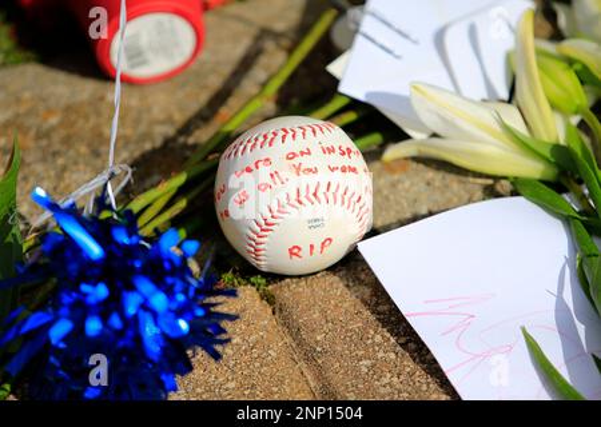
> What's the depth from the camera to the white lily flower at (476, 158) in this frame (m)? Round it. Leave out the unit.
0.60
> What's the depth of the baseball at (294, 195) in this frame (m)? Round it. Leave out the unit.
0.54
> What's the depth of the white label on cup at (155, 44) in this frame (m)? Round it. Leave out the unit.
0.67
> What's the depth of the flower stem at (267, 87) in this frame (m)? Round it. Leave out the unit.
0.64
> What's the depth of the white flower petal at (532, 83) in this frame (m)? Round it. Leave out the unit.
0.60
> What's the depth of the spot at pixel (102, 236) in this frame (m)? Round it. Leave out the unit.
0.51
